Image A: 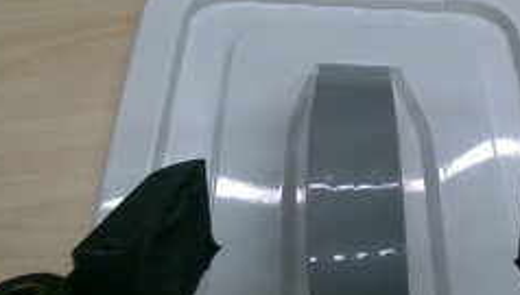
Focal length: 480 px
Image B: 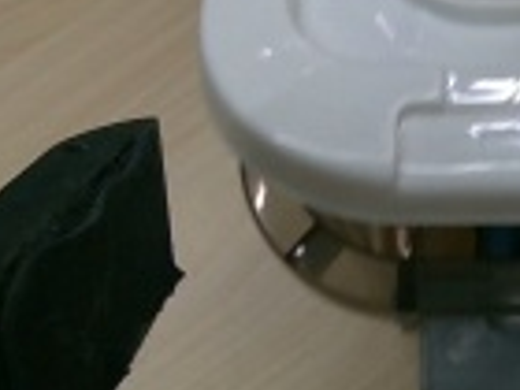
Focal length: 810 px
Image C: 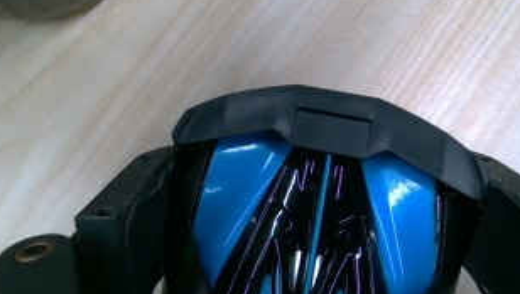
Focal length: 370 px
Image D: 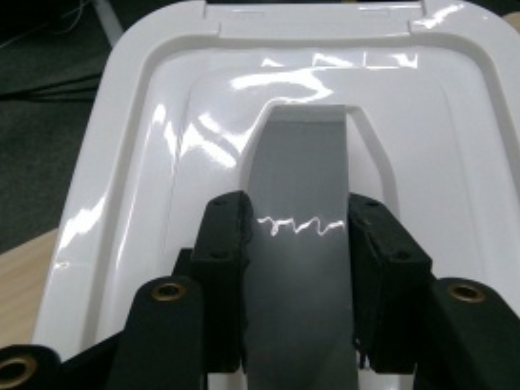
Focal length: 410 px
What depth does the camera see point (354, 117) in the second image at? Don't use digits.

one hundred fifty-nine millimetres

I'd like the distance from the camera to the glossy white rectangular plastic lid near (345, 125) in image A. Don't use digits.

one hundred thirty-three millimetres

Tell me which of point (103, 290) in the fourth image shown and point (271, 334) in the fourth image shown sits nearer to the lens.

point (271, 334) in the fourth image shown

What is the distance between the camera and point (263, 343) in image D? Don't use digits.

seventy-nine millimetres

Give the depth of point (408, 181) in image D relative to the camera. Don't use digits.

one hundred thirty-one millimetres

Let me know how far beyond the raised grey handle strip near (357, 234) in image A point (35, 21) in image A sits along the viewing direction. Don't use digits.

ninety millimetres

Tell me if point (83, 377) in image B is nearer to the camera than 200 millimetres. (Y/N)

Y

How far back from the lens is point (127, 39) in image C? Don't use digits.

one hundred twenty-seven millimetres

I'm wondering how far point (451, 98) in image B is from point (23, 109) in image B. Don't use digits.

two hundred twenty-nine millimetres

